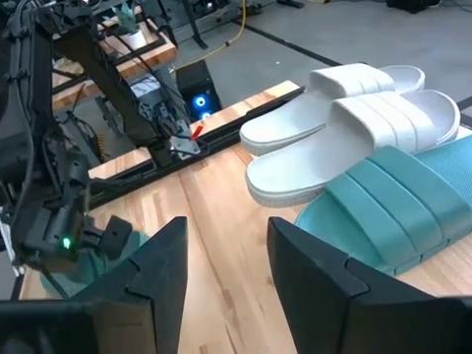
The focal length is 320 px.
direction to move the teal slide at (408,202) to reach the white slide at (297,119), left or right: left
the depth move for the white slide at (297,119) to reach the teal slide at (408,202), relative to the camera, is closer
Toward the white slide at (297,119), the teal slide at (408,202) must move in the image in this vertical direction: up.
